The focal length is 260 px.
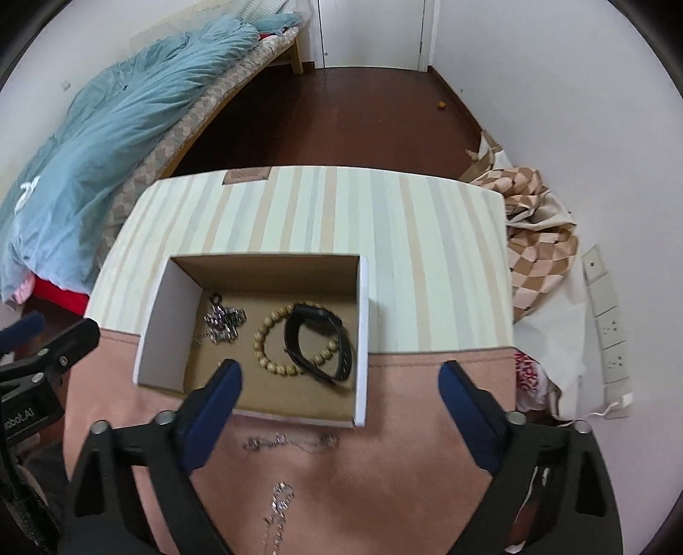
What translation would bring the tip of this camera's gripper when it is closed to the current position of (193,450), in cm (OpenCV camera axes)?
(-4.7, 1.4, -6.7)

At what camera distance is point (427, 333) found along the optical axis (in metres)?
0.237

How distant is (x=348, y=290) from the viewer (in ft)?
0.802

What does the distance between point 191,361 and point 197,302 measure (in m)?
0.063

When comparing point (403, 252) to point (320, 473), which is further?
point (403, 252)

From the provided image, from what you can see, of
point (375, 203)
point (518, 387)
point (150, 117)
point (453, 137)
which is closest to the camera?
point (375, 203)

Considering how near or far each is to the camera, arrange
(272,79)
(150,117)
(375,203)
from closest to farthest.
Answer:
(375,203), (150,117), (272,79)

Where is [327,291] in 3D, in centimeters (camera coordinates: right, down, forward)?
(-1.1, 0.1, 24.6)

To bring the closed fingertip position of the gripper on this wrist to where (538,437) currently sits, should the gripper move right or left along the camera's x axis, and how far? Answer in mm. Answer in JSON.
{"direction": "right", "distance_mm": 59}

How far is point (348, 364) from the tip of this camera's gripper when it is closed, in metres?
0.070

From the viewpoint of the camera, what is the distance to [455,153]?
3.375ft

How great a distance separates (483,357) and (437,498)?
14.2cm

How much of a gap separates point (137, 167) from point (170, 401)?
1.624 feet

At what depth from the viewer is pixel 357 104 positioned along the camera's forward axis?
124.3 centimetres

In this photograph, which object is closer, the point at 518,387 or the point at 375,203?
the point at 375,203

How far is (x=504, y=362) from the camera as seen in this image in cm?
21.9

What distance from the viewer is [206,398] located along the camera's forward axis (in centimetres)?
7.8

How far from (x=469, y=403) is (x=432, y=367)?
153 millimetres

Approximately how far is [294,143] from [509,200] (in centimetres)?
95.2

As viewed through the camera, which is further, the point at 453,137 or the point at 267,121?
the point at 267,121

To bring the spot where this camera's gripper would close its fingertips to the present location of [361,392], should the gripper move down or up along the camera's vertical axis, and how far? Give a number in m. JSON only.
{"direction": "down", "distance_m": 0.025}

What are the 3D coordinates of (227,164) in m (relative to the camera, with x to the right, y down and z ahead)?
(-0.522, -0.587, 1.043)

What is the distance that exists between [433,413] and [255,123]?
153.3 centimetres

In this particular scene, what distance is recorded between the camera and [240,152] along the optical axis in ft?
3.528

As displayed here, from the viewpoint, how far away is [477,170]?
0.674 meters

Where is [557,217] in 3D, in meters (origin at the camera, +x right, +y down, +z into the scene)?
(0.548, -0.184, 0.475)

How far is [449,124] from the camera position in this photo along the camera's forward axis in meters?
1.149
